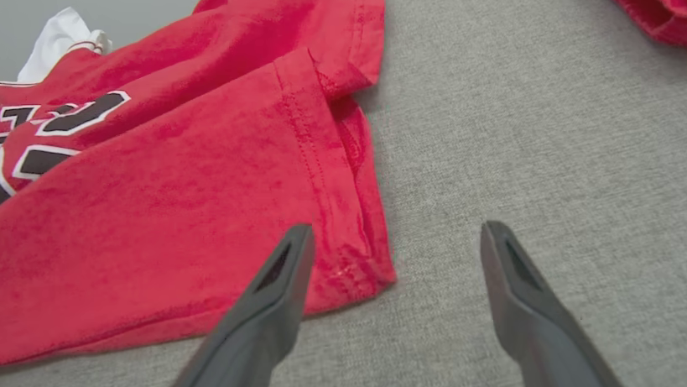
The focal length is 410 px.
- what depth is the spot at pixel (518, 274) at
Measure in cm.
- 9 centimetres from the camera.
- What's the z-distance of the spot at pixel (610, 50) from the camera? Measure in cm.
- Maybe 17 centimetres.
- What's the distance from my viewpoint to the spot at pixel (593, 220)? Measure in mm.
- 127 millimetres.
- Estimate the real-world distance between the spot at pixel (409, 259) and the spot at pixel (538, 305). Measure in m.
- Best guess: 0.06 metres.
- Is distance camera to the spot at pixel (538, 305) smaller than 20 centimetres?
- Yes
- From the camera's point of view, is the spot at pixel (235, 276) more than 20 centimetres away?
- No
